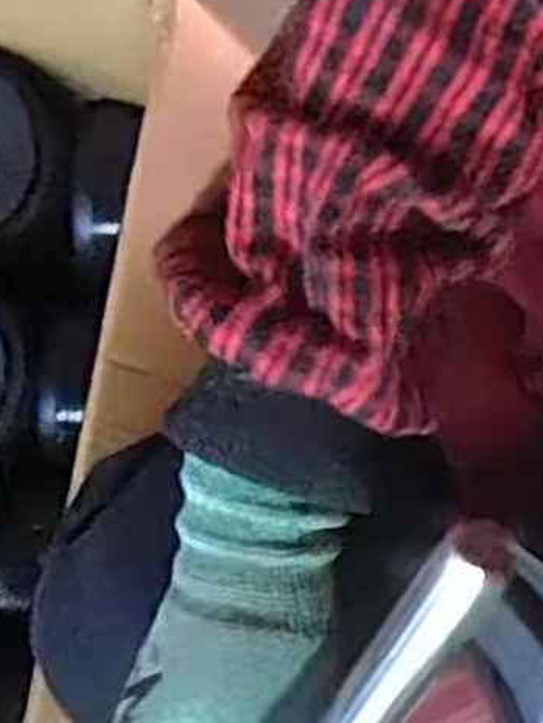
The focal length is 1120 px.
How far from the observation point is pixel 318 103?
0.314 metres

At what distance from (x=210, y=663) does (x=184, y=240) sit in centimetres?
12.5

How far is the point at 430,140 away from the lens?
0.310m

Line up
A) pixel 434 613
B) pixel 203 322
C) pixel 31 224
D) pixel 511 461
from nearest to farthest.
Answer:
pixel 434 613 < pixel 203 322 < pixel 511 461 < pixel 31 224

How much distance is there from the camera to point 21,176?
692 millimetres

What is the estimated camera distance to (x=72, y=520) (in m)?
0.458

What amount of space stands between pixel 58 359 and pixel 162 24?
0.209 metres

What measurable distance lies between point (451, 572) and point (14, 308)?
49.5cm

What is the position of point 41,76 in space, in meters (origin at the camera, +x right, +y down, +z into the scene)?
(-0.140, -0.172, 0.721)

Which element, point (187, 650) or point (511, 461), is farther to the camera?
point (511, 461)

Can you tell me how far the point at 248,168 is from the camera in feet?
1.035

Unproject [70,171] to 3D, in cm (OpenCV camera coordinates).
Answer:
(-12.1, -11.4, 70.7)

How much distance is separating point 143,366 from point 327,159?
0.304m

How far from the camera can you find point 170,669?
31.0 cm

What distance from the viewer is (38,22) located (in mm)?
702

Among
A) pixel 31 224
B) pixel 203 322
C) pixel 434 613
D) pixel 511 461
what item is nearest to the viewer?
pixel 434 613

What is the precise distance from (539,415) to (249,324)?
179 mm

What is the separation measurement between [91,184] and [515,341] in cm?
35.8

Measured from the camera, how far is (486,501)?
43.8 cm

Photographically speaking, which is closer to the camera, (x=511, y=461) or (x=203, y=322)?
(x=203, y=322)

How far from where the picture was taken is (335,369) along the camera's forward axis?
29.5 cm

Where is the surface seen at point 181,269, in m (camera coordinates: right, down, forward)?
(-0.026, -0.026, 0.328)
